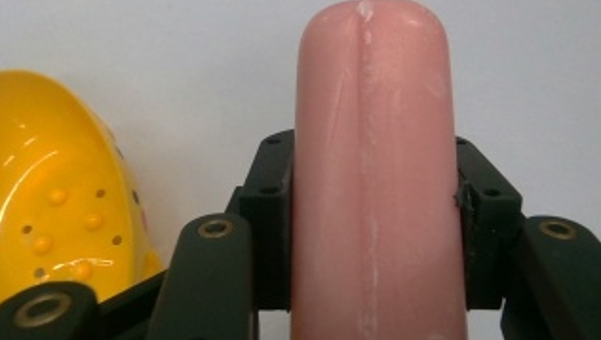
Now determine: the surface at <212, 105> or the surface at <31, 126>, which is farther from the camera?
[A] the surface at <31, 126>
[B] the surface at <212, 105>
B
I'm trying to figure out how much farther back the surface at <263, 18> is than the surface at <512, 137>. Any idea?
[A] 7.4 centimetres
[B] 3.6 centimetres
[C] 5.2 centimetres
B
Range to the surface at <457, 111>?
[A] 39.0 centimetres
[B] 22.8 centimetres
B
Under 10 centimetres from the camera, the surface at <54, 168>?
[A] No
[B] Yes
A
